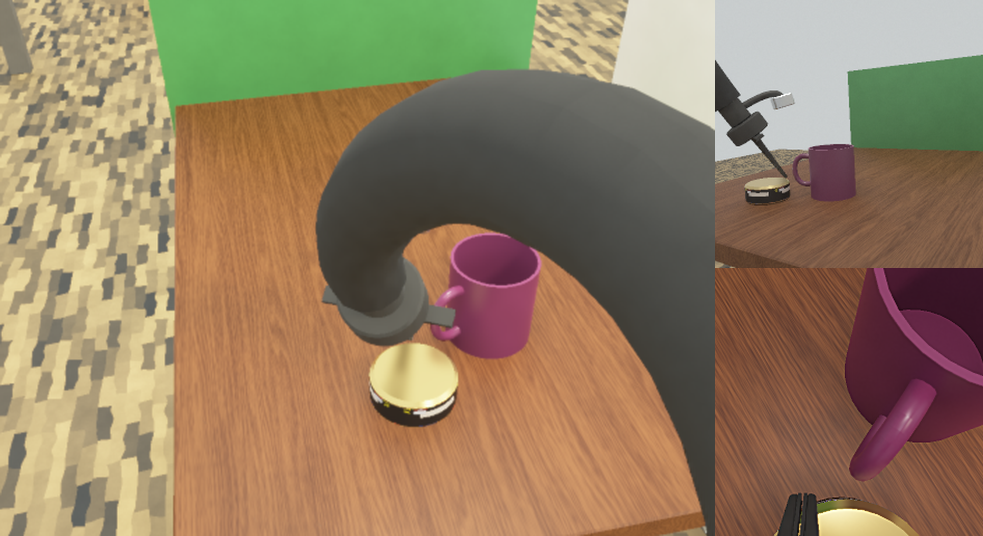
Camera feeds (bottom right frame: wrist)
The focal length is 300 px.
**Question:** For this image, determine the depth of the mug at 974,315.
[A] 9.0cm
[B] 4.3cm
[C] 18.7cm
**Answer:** [C] 18.7cm

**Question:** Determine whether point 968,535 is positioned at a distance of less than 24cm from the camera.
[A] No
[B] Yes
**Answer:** [B] Yes

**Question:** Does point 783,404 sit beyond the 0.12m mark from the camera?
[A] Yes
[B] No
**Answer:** [A] Yes

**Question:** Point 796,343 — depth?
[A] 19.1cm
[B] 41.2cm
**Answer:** [A] 19.1cm

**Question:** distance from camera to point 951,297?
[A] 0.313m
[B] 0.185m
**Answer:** [B] 0.185m

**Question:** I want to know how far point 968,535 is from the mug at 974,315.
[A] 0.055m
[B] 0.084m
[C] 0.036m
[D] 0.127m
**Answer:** [D] 0.127m

